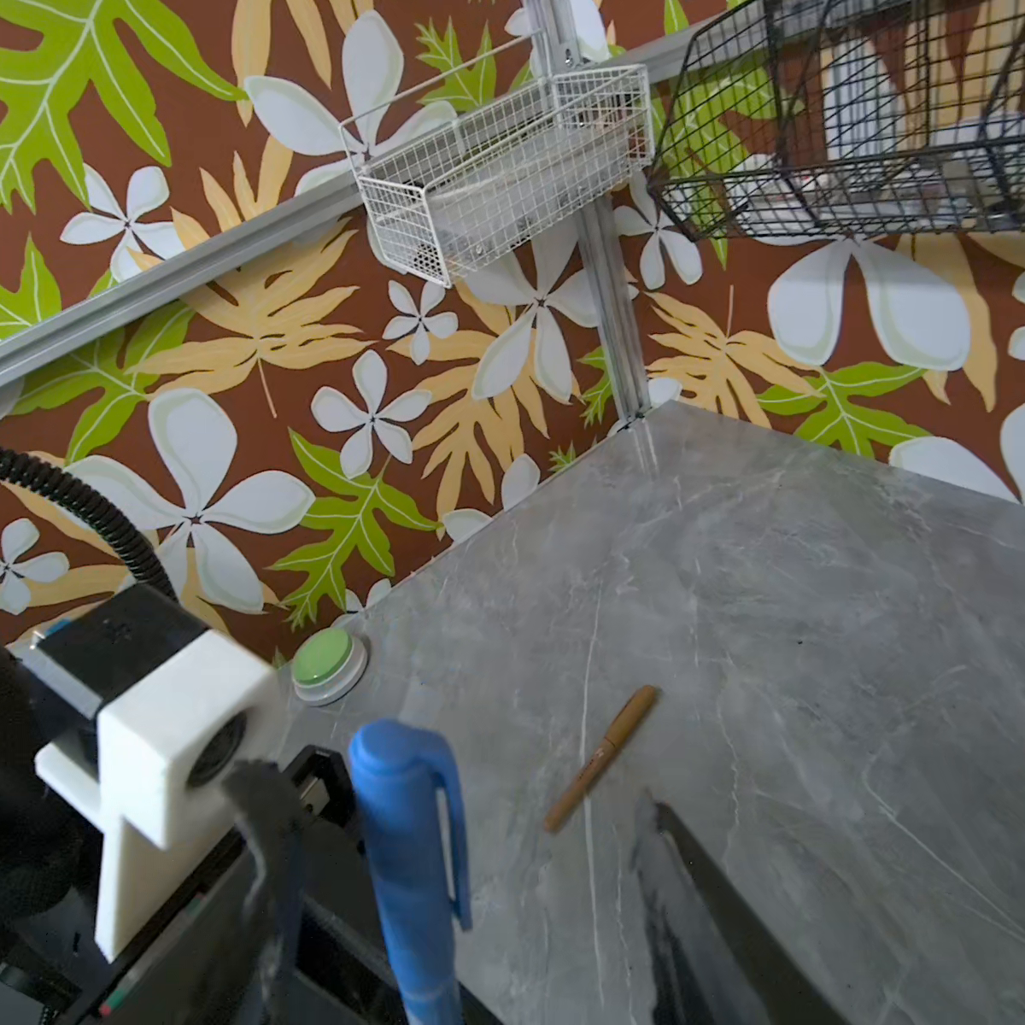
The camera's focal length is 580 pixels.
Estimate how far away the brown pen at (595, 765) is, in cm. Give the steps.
True span ≈ 13.8 cm
Opposite edges: (548, 831), (652, 686)
Apparent span = √((652 - 548)² + (831 - 686)²) = 178 px
Depth = focal length · true span / apparent span = 580 · 13.8 / 178 = 45.0 cm
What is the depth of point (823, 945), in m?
0.33
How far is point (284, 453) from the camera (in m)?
0.68
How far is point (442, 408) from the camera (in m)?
0.76
